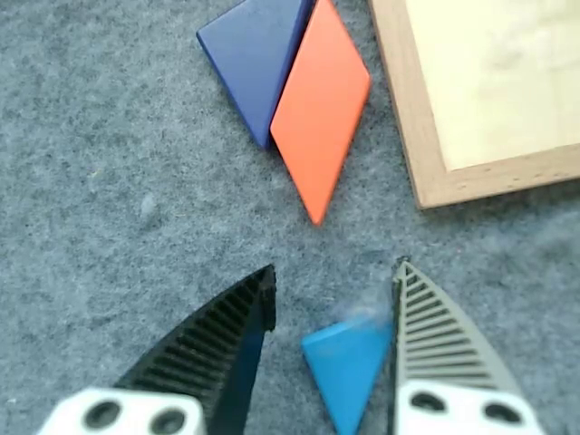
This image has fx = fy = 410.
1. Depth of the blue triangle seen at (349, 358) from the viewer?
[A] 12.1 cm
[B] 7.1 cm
[A]
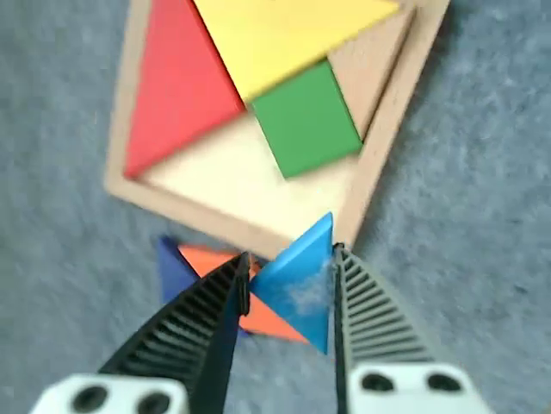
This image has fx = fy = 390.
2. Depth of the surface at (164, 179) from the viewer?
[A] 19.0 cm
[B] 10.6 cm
[A]
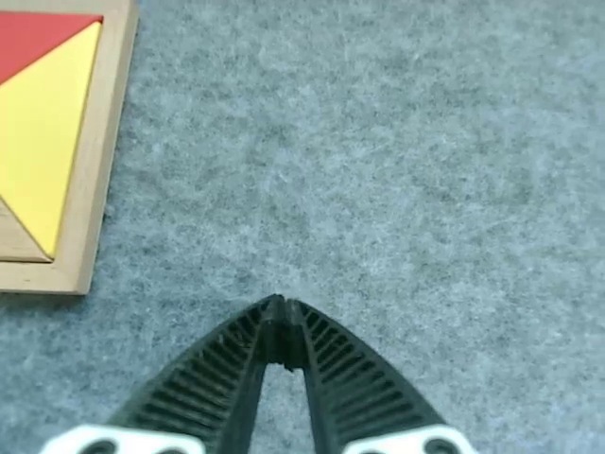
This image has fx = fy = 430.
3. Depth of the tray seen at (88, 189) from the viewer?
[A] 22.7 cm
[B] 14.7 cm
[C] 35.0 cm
[B]
